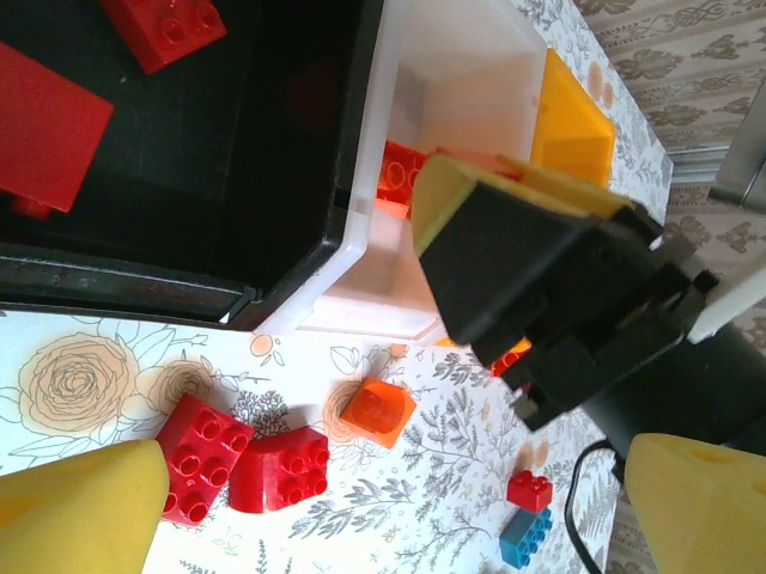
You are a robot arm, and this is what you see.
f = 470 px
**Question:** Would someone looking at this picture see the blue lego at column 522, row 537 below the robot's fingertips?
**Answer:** yes

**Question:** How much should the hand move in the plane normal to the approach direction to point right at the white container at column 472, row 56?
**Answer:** 0.047 m to the right and 0.075 m up

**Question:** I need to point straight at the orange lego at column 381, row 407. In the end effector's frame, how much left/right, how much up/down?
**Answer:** 0.006 m to the left and 0.115 m down

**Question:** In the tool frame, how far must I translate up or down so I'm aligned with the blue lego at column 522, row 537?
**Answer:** 0.335 m down

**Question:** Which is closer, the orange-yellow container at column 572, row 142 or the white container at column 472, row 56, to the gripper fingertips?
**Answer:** the white container

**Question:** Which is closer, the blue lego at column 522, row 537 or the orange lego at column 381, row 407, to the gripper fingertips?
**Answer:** the orange lego

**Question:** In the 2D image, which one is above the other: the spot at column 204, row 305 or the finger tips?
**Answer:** the spot at column 204, row 305

